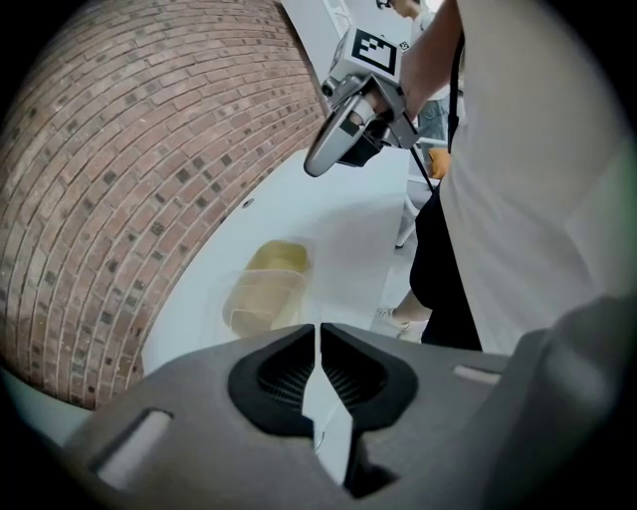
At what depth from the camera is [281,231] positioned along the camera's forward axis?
360mm

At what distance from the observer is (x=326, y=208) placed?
0.353 meters

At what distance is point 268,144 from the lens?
629 millimetres

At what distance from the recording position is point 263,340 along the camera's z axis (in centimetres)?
7.3

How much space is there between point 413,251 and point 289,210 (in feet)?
3.064

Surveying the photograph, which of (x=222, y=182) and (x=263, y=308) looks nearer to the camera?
(x=263, y=308)

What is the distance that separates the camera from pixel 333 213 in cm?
33.5

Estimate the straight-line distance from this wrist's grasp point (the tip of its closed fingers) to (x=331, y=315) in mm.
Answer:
104

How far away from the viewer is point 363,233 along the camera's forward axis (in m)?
0.274

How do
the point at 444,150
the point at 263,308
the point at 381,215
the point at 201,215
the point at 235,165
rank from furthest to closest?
1. the point at 444,150
2. the point at 235,165
3. the point at 201,215
4. the point at 381,215
5. the point at 263,308

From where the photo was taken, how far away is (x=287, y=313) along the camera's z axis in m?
0.219

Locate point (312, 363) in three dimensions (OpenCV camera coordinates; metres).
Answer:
(-0.005, 0.081, 0.095)

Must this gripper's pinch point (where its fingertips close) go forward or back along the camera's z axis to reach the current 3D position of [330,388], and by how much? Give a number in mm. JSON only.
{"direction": "forward", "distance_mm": 39}

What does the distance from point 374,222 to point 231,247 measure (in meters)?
0.384

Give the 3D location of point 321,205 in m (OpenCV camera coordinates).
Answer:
(0.008, -0.118, 0.367)

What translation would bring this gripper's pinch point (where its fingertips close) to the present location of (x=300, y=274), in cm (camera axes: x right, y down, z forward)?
(-4.1, -1.5, 14.8)

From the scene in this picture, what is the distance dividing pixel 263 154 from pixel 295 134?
287mm

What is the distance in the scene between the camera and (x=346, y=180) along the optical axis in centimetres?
40.1

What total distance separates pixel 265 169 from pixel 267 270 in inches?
23.70

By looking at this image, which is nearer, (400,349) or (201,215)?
(400,349)

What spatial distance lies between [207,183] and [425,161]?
3.865 feet

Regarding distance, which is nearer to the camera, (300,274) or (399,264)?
(300,274)

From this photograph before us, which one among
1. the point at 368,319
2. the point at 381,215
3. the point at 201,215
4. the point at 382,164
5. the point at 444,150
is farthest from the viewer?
the point at 444,150

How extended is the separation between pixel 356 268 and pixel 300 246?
103mm

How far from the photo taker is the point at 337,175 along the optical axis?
0.434 m

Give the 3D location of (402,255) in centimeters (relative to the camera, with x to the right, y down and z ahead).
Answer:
(58.1, 2.1, 96.3)

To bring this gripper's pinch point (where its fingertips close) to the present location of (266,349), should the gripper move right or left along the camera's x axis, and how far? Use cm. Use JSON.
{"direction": "left", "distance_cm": 3.4}
